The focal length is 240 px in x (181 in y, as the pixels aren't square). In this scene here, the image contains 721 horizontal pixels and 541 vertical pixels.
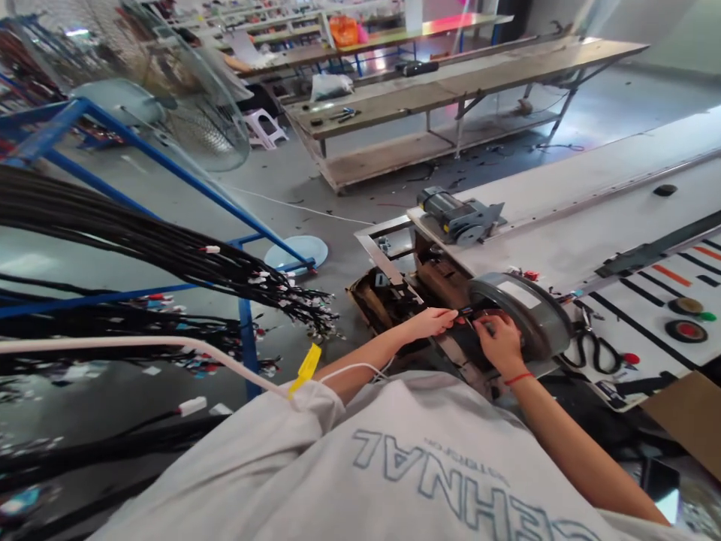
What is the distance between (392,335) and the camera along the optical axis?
1.296 feet

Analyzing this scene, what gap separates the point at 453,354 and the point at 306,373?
0.482m

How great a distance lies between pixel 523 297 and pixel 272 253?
2.007 meters

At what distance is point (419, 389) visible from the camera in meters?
0.386

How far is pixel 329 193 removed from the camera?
7.737 ft

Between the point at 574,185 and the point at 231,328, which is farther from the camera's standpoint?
the point at 231,328

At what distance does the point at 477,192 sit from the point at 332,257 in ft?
4.610

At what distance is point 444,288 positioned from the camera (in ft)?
2.728

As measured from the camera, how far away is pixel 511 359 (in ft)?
1.155

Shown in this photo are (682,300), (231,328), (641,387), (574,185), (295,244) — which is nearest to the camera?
(641,387)

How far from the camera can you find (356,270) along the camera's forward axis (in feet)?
6.082

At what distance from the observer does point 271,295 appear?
84.8 cm

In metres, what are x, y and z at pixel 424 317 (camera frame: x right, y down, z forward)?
(0.118, 0.113, 0.423)

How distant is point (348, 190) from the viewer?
2214 millimetres

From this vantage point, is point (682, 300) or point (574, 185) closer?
point (682, 300)

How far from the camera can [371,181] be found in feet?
7.171

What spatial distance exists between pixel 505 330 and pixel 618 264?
0.384 metres

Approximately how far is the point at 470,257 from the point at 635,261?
0.364 m

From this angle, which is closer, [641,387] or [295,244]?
[641,387]

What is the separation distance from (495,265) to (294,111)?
1.882 metres

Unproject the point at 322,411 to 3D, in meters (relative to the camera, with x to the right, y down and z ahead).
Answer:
(-0.046, 0.239, 0.323)

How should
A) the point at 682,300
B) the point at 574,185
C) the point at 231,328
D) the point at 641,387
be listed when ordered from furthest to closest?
the point at 231,328
the point at 574,185
the point at 682,300
the point at 641,387

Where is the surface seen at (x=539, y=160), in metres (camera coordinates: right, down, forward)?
(1.801, -1.471, 2.099)
